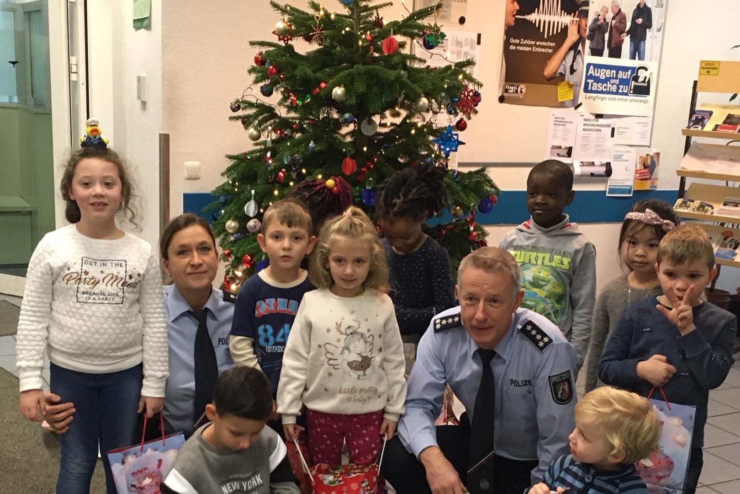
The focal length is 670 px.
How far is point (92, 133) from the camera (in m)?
2.139
